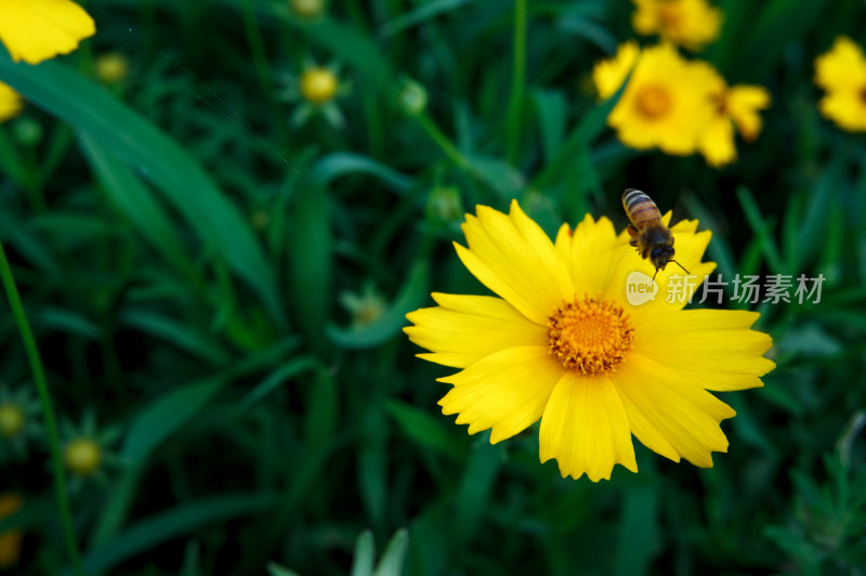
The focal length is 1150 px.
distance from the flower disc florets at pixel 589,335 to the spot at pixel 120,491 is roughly 0.116 metres
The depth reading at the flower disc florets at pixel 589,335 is 0.163 metres.
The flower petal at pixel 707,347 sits 0.159 metres from the camera.
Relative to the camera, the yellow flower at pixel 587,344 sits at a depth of 0.163 metres.
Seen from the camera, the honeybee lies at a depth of 0.160 metres.
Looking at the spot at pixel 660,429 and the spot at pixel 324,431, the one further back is the spot at pixel 324,431.
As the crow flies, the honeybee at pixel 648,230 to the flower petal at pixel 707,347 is 0.018 metres.
